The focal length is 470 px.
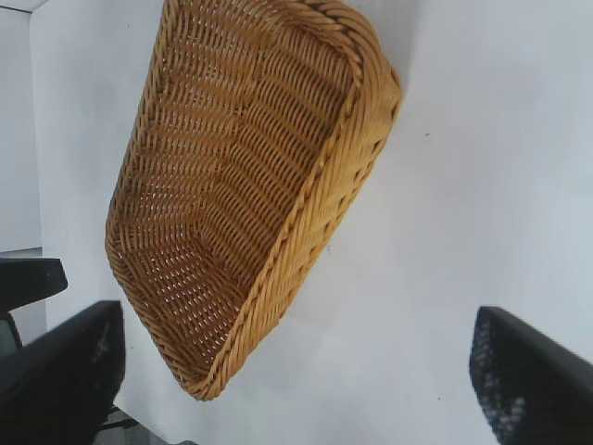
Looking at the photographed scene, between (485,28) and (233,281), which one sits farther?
(233,281)

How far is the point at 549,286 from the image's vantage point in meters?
0.264

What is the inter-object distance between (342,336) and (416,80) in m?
0.189

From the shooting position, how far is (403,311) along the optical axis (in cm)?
32.1

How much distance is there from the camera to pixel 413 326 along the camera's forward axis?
12.44 inches

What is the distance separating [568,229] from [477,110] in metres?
0.085

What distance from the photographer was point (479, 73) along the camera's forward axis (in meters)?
0.285

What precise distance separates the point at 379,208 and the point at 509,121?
9.8 centimetres

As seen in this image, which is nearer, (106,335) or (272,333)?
(106,335)

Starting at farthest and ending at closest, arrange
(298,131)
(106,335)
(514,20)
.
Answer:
(298,131), (514,20), (106,335)

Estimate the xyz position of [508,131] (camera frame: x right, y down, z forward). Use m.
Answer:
(0.119, -0.046, 0.275)

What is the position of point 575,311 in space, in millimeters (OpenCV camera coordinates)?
(147, 53, 256)

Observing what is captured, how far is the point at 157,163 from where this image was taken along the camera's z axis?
37.7cm

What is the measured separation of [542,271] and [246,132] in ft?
0.816

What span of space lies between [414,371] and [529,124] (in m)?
0.170

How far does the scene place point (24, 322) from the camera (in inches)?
28.29

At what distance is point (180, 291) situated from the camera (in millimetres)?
396

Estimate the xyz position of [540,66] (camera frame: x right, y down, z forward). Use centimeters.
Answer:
(13.2, -8.0, 26.3)

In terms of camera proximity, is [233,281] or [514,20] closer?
[514,20]

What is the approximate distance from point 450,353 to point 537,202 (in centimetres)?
10.7

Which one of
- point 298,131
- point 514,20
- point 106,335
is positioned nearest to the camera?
point 106,335

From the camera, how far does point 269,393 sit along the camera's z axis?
1.333 feet

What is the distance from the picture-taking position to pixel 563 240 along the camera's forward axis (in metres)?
0.258
